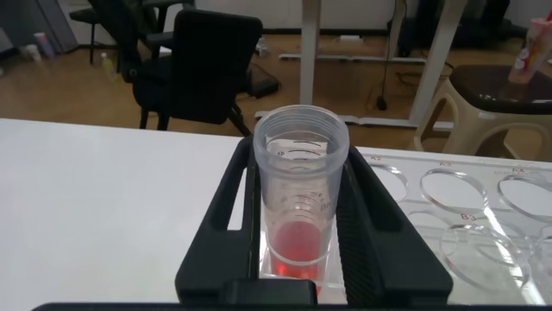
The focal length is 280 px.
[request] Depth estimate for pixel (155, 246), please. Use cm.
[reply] 20
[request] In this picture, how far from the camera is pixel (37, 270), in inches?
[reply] 7
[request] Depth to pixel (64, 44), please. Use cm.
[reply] 265
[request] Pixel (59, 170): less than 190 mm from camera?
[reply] No
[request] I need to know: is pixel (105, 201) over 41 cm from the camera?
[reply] No
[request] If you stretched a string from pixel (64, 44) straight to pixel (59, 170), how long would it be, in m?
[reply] 3.18
